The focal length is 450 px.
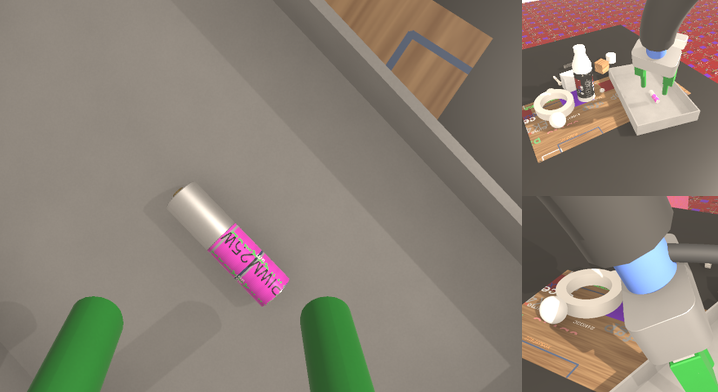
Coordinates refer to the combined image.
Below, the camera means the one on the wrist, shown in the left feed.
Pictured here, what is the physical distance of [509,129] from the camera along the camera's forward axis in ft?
0.551

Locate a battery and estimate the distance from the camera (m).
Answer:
(227, 243), 0.157 m

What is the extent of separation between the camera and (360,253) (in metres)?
0.169

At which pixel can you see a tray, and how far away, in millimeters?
[273,161], 170 millimeters

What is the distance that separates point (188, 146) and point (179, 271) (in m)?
0.048

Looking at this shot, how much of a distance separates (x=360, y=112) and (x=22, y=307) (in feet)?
0.495

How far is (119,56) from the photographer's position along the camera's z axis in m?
0.172

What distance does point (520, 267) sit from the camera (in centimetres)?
16.5

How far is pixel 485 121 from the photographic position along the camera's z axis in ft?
0.553

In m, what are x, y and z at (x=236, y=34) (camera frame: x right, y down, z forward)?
(-0.009, -0.060, 0.169)

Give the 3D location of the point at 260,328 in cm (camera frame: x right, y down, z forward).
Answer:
(0.0, 5.0, 17.2)

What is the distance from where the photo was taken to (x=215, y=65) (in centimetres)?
17.0

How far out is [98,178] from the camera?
0.174m

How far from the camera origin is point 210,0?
0.169 meters

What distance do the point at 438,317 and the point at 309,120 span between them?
0.286 ft

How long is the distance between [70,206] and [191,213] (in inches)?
2.09
